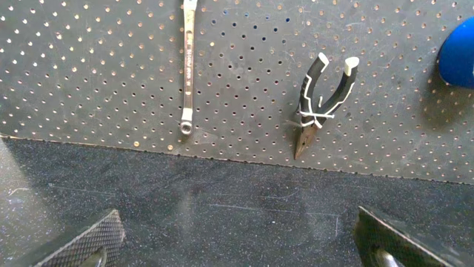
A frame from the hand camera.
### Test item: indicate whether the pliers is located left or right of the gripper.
right

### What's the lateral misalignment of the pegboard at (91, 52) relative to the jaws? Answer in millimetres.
left by 200

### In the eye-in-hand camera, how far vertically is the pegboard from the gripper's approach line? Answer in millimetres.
up by 31

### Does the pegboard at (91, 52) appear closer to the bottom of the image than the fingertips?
no

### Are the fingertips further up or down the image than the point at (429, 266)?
up

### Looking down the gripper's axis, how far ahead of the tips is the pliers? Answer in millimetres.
226

